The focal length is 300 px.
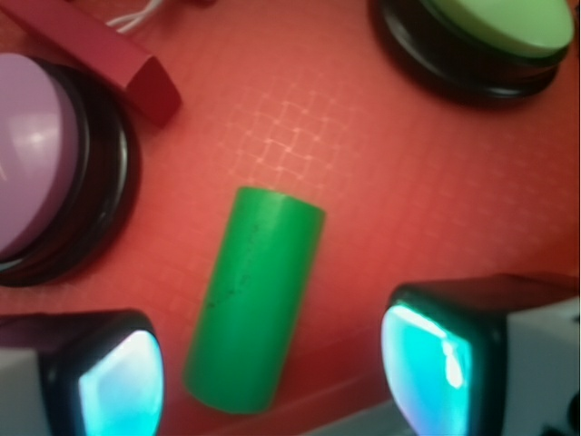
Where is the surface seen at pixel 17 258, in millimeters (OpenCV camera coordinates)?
(-80, 11, 87)

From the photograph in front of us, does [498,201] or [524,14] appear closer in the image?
[524,14]

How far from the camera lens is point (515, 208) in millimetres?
111

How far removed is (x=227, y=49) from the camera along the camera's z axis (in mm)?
119

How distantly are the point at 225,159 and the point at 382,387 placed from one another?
0.315 ft

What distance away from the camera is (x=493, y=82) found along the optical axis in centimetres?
10.4

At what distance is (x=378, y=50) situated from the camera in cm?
11.8

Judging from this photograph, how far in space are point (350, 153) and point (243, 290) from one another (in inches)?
2.63

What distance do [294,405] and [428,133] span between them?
0.109 metres

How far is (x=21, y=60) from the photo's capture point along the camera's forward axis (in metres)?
0.086

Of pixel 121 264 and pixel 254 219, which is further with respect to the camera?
pixel 121 264

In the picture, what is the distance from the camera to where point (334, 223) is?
0.363 ft

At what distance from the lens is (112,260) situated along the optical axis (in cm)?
11.0

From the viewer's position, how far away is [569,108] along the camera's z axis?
115 mm

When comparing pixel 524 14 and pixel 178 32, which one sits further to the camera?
pixel 178 32

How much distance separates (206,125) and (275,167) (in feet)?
0.104

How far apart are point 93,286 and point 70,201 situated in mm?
38

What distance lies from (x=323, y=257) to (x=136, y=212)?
0.237ft

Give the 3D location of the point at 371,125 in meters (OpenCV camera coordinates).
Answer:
(0.037, -0.037, 0.115)

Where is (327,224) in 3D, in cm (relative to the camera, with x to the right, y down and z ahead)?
(1.9, 0.1, 11.1)

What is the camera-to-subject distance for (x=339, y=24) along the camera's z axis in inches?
4.71
